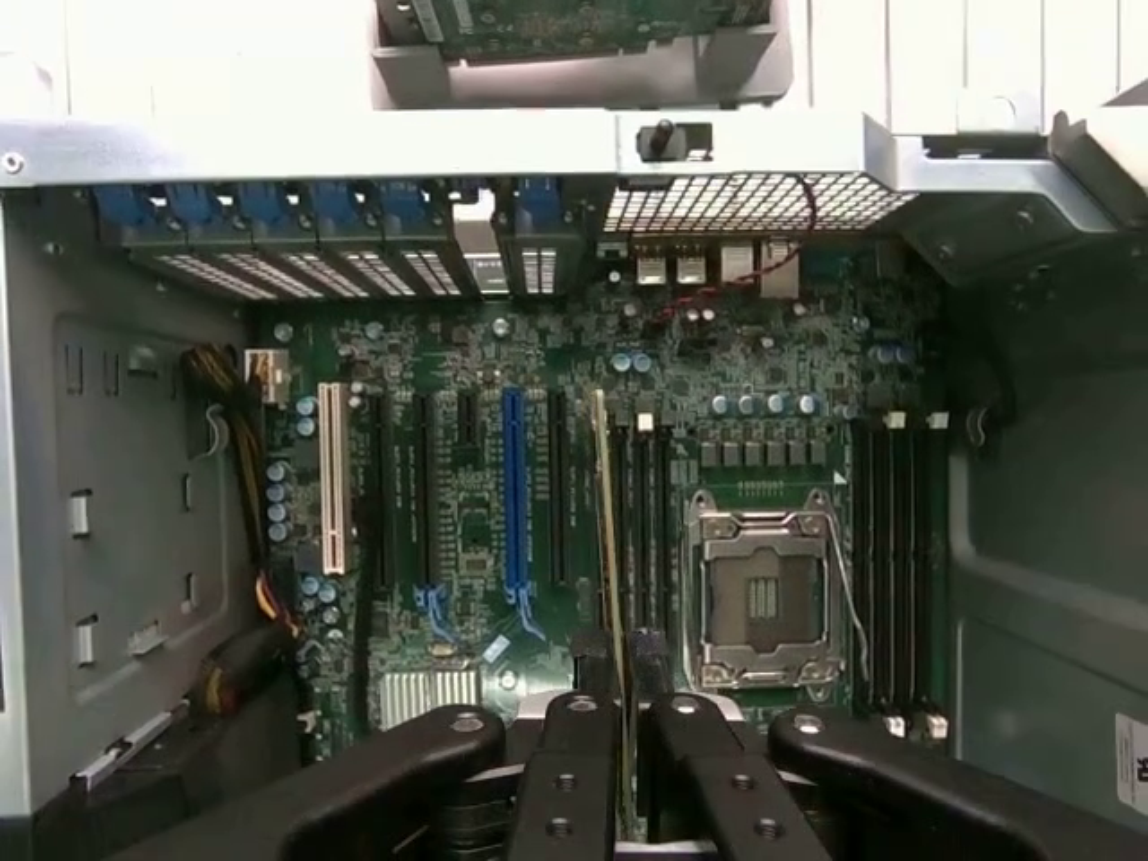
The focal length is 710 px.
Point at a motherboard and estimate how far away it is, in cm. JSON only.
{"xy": [443, 474], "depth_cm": 33.1}
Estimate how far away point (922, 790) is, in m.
0.086
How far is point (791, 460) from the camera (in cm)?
33.0
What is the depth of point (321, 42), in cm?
34.0
